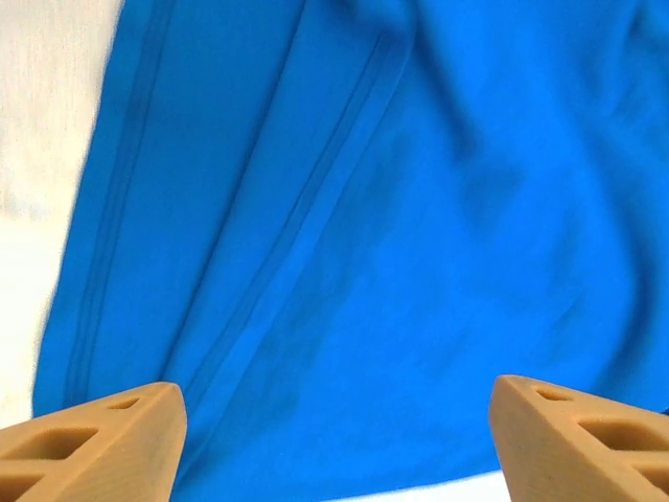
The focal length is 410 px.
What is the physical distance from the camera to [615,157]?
0.26 metres

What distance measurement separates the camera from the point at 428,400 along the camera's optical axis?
0.21 m

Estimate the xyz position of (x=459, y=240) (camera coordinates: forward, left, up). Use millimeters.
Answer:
(220, -70, 5)

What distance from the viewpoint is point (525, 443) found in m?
0.08

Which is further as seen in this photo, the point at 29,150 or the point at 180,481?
the point at 180,481

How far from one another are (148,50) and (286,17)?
62 mm

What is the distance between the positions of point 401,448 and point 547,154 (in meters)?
0.19

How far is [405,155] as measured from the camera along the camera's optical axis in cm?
20.4

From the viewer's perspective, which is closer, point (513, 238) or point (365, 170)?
point (365, 170)

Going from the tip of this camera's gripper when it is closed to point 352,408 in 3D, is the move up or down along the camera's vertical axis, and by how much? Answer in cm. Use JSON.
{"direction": "down", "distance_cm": 4.4}

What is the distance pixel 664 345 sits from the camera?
0.854ft

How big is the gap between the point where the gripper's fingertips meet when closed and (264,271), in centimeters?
9.2

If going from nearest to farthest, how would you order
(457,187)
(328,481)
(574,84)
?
(328,481)
(457,187)
(574,84)

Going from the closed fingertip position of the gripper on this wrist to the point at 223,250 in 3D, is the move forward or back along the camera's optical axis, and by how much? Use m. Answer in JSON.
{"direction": "forward", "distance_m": 0.075}

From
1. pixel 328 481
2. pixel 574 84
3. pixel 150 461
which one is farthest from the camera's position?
pixel 574 84

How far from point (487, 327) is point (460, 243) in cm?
5.3

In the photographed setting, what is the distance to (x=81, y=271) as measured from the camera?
0.15 m

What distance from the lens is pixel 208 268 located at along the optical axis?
6.57 inches

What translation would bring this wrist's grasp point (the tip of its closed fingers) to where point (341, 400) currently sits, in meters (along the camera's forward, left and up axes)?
(0.101, -0.004, -0.038)

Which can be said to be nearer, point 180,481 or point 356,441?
point 180,481

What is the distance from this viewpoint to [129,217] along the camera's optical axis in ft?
0.52

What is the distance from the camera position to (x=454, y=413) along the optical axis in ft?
0.73

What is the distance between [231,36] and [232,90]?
0.076 feet

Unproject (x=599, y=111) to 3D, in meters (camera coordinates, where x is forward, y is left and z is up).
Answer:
(0.254, -0.170, 0.086)

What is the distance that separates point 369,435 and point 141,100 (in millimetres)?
184

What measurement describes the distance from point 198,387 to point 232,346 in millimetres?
21

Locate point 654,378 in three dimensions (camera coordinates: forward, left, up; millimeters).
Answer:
(261, -210, -84)
